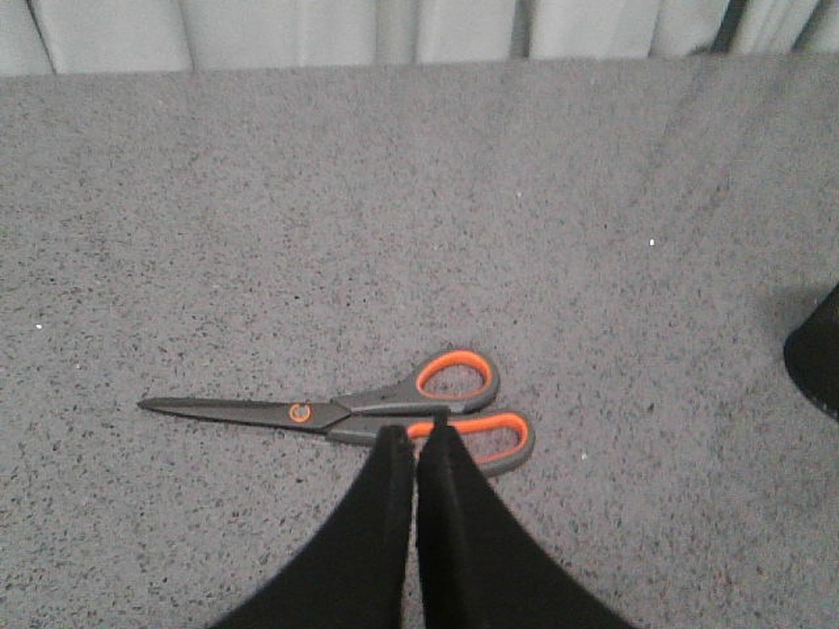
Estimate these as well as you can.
How far ahead, along the approach direction, is the whole scissors @ (380, 410) from the gripper fingers? Use cm. Format: JSON
Answer: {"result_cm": 19.2}
left or right of the jaws: the whole scissors @ (380, 410)
Format: JSON
Answer: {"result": "left"}
